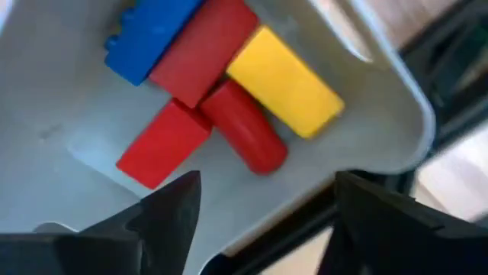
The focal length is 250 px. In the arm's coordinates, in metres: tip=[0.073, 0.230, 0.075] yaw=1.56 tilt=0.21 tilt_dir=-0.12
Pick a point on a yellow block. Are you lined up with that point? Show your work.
Yellow block: at (267, 68)
Going straight down, the gripper lands at: (267, 115)
Error right in the image ≈ -0.002 m
Error up in the image ≈ 0.034 m
Image right, in the arm's axes = (cos(yaw), sin(yaw)) = (cos(1.56), sin(1.56)) = (0.011, 1.000)
Image up, in the arm's axes = (-sin(yaw), cos(yaw)) = (-1.000, 0.011)
Move = error right * image right + error up * image up = -0.002 * (0.011, 1.000) + 0.034 * (-1.000, 0.011) = (-0.034, -0.002) m
Goal = tip + move = (0.073, 0.230) + (-0.034, -0.002) = (0.039, 0.228) m
Length of the move = sqrt((-0.034)^2 + (-0.002)^2) = 0.034 m
Lined up (within 0.02 m)? 0.034 >= 0.02, so no
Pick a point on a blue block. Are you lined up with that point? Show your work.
Blue block: at (155, 21)
Going straight down, the gripper lands at: (267, 115)
Error right in the image ≈ -0.063 m
Error up in the image ≈ 0.057 m
Image right, in the arm's axes = (cos(yaw), sin(yaw)) = (cos(1.56), sin(1.56)) = (0.011, 1.000)
Image up, in the arm's axes = (-sin(yaw), cos(yaw)) = (-1.000, 0.011)
Move = error right * image right + error up * image up = -0.063 * (0.011, 1.000) + 0.057 * (-1.000, 0.011) = (-0.058, -0.062) m
Goal = tip + move = (0.073, 0.230) + (-0.058, -0.062) = (0.015, 0.168) m
Length of the move = sqrt((-0.058)^2 + (-0.062)^2) = 0.085 m
Lined up (within 0.02 m)? 0.085 >= 0.02, so no
